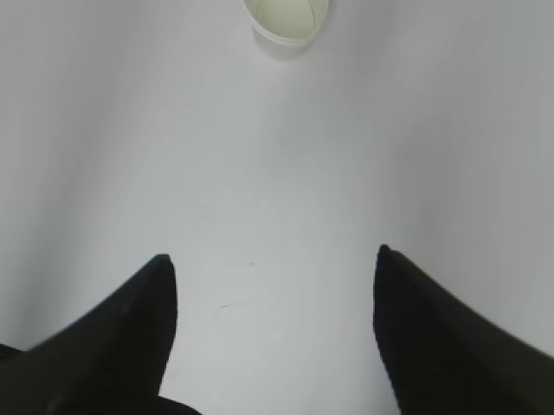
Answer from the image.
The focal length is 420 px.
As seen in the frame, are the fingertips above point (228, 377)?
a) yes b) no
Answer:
a
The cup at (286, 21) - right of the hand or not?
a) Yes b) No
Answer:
a
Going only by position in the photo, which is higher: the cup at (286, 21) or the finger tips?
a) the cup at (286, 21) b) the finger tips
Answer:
a
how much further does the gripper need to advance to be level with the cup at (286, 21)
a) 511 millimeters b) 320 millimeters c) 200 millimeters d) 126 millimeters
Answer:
b
